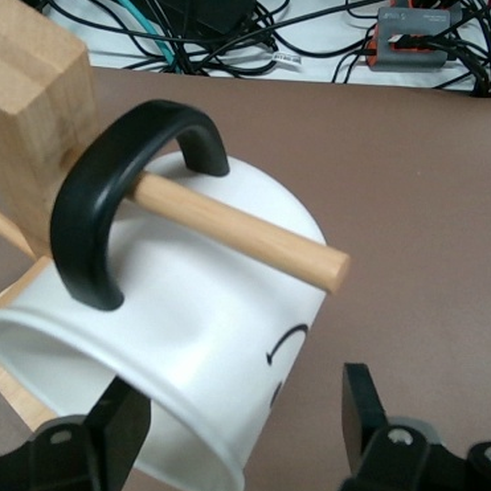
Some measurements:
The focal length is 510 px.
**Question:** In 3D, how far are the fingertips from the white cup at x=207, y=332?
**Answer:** around 3.9 cm

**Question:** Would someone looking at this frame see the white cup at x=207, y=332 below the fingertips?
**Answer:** no

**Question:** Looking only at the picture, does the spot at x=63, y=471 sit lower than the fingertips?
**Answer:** yes

